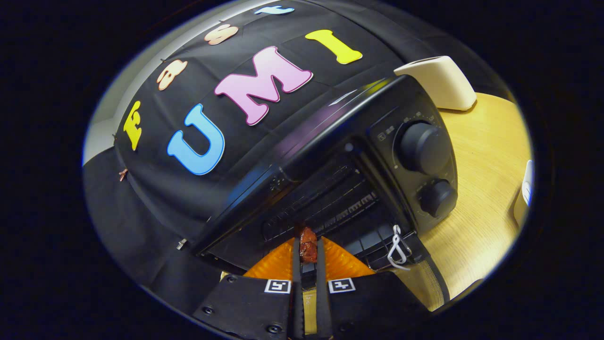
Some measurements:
Q: For this photo, is the spot at pixel <299, 103> or the toaster oven at <330, 156> closer to the camera?
1) the toaster oven at <330, 156> 2) the spot at pixel <299, 103>
A: 1)
Q: What is the depth value of the spot at pixel <205, 150>?
1) 58 cm 2) 114 cm
A: 1)
Q: How far off is the toaster oven at <330, 156> from the spot at pixel <299, 103>?
1) 105 cm 2) 56 cm
A: 2)
Q: I want to know how far the spot at pixel <213, 156> is from the camera.
1) 28 cm 2) 126 cm 3) 266 cm 4) 60 cm
A: 4)
Q: Compute the depth of the spot at pixel <376, 136> in camera coordinates.
1) 8 cm 2) 13 cm 3) 21 cm 4) 33 cm
A: 1)
